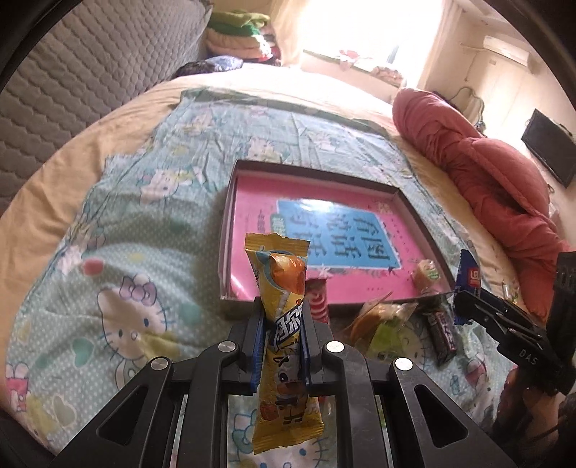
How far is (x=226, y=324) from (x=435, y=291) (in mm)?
263

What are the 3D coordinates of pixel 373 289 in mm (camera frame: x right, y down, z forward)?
(104, 49, 241)

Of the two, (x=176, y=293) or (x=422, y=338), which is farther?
(x=422, y=338)

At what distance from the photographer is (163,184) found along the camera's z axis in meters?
0.264

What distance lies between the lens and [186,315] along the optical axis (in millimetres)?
166

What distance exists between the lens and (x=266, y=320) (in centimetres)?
10.0

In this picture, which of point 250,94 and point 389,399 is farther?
point 250,94

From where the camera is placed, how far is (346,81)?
2132 millimetres

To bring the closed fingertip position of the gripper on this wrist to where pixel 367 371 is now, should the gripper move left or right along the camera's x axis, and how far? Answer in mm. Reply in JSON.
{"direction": "right", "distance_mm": 29}

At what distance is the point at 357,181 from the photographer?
0.354 metres

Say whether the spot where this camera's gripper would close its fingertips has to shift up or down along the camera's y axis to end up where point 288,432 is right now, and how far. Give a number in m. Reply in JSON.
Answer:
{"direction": "down", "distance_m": 0.047}

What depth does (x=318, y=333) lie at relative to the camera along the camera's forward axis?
8.9 centimetres

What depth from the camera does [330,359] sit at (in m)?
0.073

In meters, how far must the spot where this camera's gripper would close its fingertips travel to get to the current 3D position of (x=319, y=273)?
0.116

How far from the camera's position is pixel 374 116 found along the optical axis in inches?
32.84

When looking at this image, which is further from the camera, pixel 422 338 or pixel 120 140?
pixel 120 140

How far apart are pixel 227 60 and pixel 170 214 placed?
4.126ft

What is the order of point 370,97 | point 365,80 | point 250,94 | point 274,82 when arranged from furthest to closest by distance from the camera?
1. point 365,80
2. point 370,97
3. point 274,82
4. point 250,94

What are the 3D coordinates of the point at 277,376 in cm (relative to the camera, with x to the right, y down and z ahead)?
(-0.3, 5.6, 8.5)

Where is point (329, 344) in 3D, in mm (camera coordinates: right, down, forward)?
(18, 38, 79)

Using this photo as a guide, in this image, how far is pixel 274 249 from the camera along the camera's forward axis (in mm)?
123

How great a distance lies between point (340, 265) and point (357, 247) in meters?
0.045

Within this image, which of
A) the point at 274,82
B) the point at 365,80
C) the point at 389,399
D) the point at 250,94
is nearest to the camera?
the point at 389,399

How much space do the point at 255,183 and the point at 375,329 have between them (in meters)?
0.251

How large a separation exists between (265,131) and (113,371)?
49.6cm

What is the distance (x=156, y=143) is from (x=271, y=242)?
0.364m

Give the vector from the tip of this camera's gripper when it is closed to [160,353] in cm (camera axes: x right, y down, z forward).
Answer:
(-9.7, 4.9, 1.0)
